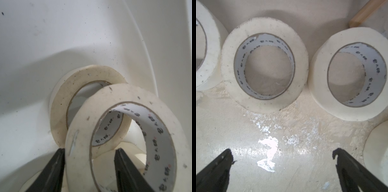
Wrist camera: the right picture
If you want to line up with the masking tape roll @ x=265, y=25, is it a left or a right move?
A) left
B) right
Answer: A
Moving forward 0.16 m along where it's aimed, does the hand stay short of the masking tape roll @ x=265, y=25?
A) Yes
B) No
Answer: B
